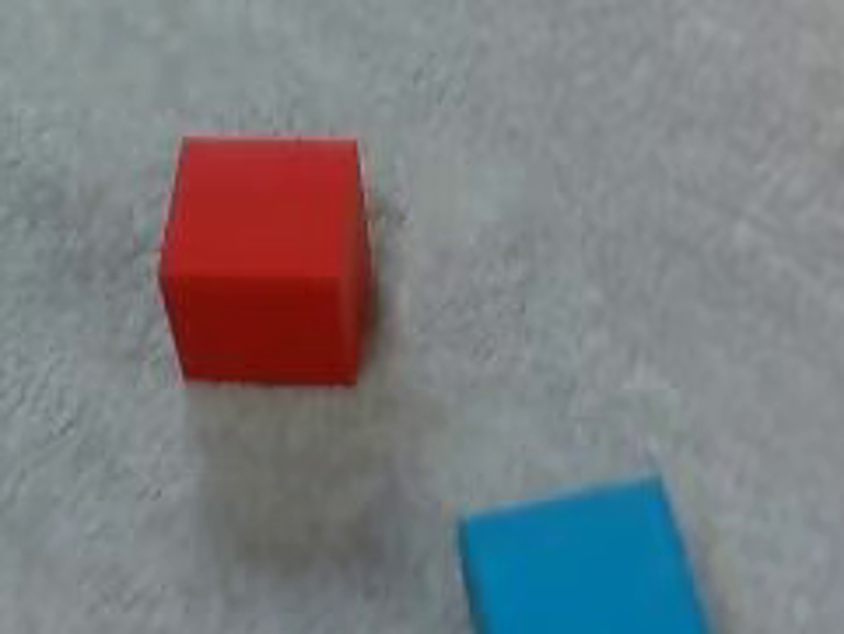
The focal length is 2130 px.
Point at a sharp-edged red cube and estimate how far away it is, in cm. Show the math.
Location: (264, 260)
Edge pixels: (266, 141), (266, 383)
Apparent size = 383 − 141 = 242 px
Physical size ≈ 5.3 cm
Distance from the camera = focal length × physical size ÷ apparent size = 2130 × 5.3 ÷ 242 = 46.6 cm
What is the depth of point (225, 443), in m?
0.470
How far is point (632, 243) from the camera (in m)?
0.492
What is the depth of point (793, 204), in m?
0.493
